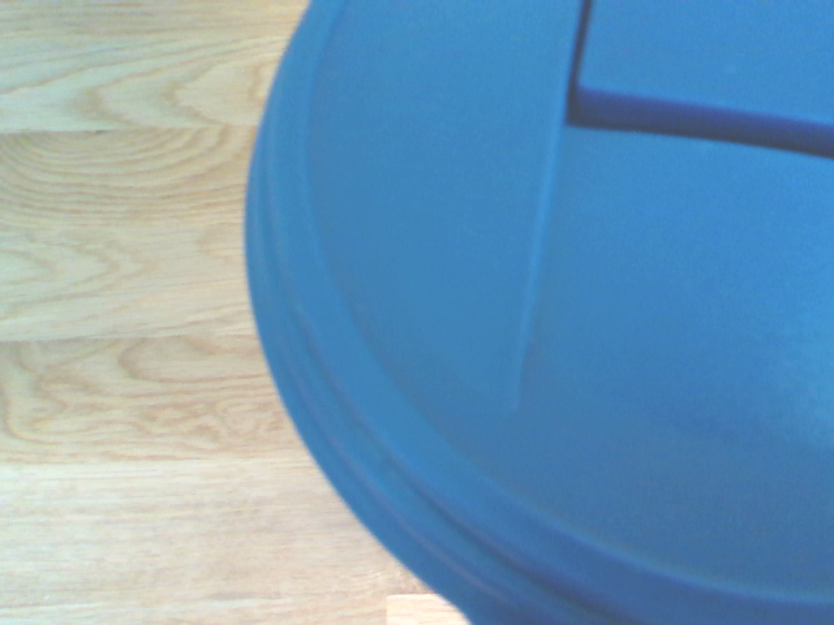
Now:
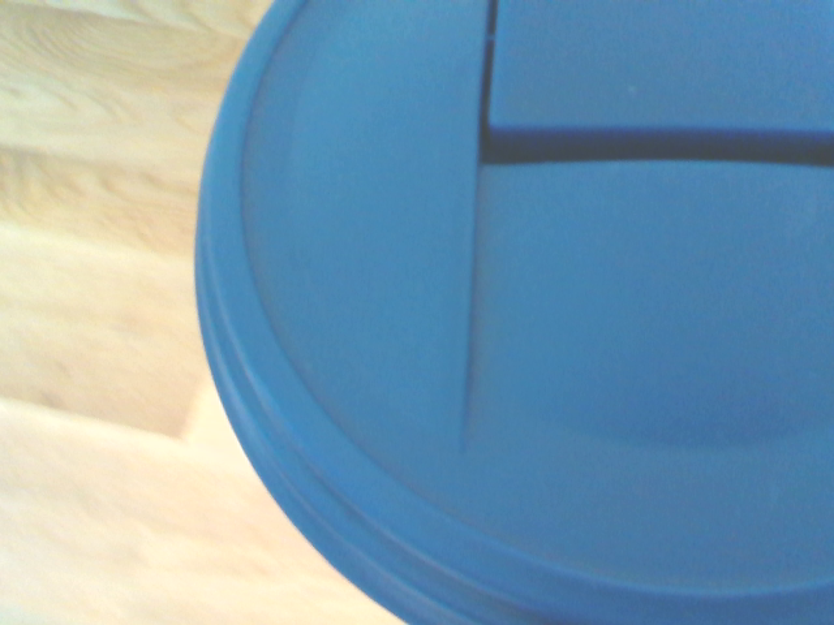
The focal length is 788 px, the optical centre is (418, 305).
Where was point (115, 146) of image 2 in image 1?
[124, 307]
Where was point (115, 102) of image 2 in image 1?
[107, 245]
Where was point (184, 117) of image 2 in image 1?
[213, 244]
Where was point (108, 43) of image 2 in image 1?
[75, 167]
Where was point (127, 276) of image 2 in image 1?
[194, 493]
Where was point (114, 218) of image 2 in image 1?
[150, 410]
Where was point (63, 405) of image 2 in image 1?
out of view
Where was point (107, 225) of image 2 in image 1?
[143, 424]
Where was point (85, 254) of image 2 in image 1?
[121, 476]
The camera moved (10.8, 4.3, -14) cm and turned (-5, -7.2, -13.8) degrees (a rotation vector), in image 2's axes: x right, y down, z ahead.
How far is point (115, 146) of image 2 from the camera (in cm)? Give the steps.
Same point in image 1: (124, 307)
Lens distortion: small
With the camera's turn undone = (124, 307) rotated by (5, 7.2, 13.8) degrees = (246, 183)
Parallax in x = 246 − 115 = 131 px
Pixels from centre = 246 − 418 = -172 px
Depth = (focal length × move right − pixels from centre × move ahead) / parallax = (788 × 10.8 − (-172) × (-14)) / 131 = (8510.4 − 2408) / 131 = 6102.4 / 131 = 46.6 cm
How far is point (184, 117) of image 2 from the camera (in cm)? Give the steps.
Same point in image 1: (213, 244)
Lens distortion: small
With the camera's turn undone = (213, 244) rotated by (5, 7.2, 13.8) degrees = (341, 142)
Parallax in x = 341 − 184 = 157 px
Pixels from centre = 341 − 418 = -77 px
Depth = (focal length × move right − pixels from centre × move ahead) / parallax = (788 × 10.8 − (-77) × (-14)) / 157 = (8510.4 − 1078) / 157 = 7432.4 / 157 = 47.3 cm
